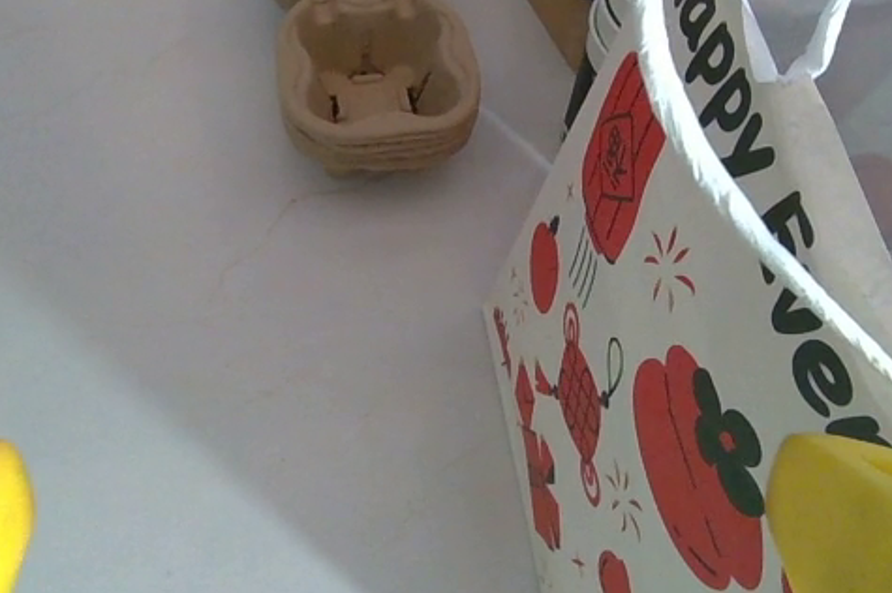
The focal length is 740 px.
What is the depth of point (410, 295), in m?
0.396
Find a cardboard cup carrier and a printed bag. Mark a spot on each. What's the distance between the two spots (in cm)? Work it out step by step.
Cardboard cup carrier: at (355, 15), depth ≈ 41.4 cm
Printed bag: at (703, 374), depth ≈ 16.9 cm
Offset across the image ≈ 16.9 cm
Depth offset = 41.4 - 16.9 = 24.5 cm
Distance = √(offset across the image² + depth offset²) = √(16.9² + 24.5²) = 29.8 cm
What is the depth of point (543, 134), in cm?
46.2
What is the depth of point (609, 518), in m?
0.231
